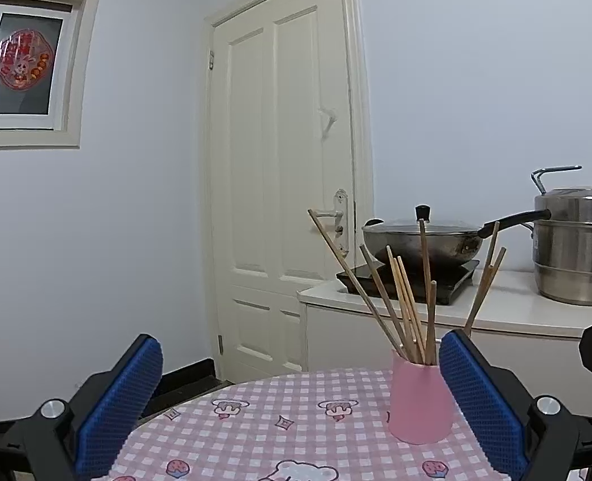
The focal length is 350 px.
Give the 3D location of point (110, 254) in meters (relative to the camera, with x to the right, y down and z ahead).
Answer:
(-0.847, 0.066, 1.442)

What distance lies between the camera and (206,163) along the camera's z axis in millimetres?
1748

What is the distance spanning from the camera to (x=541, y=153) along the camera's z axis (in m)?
0.827

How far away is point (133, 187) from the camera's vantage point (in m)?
1.512

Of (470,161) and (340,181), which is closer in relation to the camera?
(470,161)

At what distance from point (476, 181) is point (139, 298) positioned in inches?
59.49

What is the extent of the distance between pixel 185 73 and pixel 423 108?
1.277 meters

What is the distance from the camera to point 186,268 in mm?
1766

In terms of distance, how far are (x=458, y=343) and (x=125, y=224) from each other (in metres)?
1.636

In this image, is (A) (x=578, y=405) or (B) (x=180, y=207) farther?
(B) (x=180, y=207)

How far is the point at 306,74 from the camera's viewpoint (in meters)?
1.322

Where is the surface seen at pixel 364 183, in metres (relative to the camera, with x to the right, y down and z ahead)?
(0.241, -0.199, 1.209)

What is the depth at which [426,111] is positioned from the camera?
3.430 feet

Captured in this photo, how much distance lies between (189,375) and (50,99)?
5.179 ft

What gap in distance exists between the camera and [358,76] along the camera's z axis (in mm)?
1168

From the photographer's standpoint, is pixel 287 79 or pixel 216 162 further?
pixel 216 162

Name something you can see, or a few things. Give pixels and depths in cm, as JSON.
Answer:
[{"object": "pink cup", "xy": [419, 404], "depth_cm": 33.4}, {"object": "cream door", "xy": [288, 204], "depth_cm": 144.4}]

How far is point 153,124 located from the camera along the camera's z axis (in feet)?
5.138
